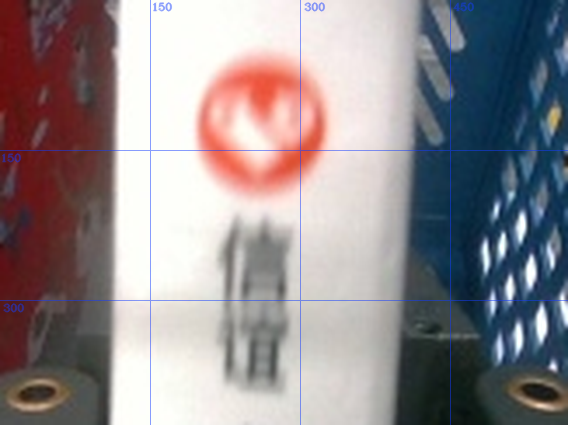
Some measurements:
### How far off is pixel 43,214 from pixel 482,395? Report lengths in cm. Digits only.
15.2

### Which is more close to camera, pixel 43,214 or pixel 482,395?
pixel 482,395

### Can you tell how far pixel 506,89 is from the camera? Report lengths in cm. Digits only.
25.5

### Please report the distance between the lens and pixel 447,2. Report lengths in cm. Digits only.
23.8

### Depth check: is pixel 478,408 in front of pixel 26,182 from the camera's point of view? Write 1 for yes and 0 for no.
1

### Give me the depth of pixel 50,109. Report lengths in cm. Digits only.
19.7

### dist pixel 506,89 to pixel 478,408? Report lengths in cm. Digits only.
19.7

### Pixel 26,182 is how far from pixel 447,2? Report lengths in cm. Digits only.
13.7

